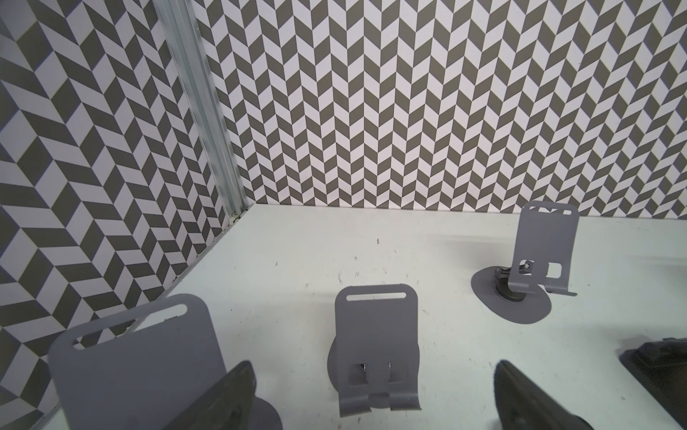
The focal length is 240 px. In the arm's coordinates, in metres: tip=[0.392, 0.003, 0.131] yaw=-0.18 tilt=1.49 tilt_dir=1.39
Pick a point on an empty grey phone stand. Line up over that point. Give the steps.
Empty grey phone stand: pixel (375, 346)
Spot straight below the gripper: below the image
Offset right in the image ≈ 0.008 m
Offset up in the image ≈ 0.056 m
Image right, in the arm's axes = (cos(yaw), sin(yaw)) = (cos(-0.18), sin(-0.18)) = (0.984, -0.179)
Image up, in the arm's axes = (-sin(yaw), cos(yaw)) = (0.179, 0.984)
Move = offset right · image right + offset up · image up = 0.008 · (0.984, -0.179) + 0.056 · (0.179, 0.984) = (0.018, 0.054) m
Goal = tip + move = (0.392, 0.003) + (0.018, 0.054) = (0.410, 0.057) m
Length of the move = √(0.018² + 0.054²) = 0.057 m
Lined up before the move (within 0.02 m)? 0.057 ≥ 0.02, so no
